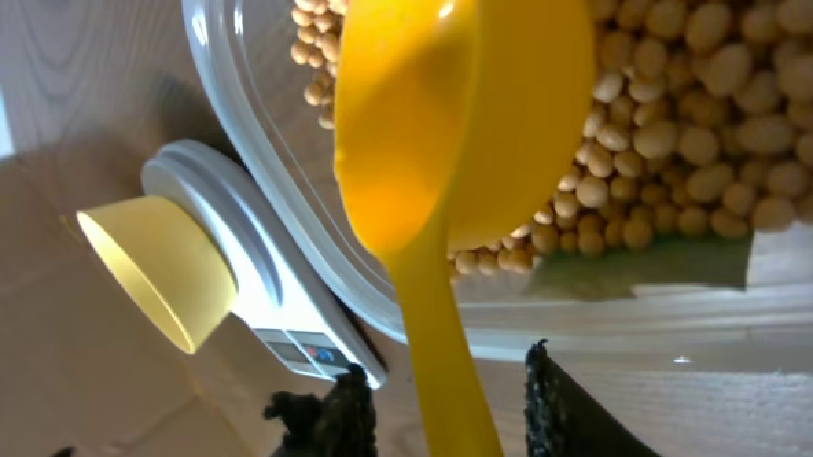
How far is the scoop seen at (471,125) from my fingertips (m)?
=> 0.058 m
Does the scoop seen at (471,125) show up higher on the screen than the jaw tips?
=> yes
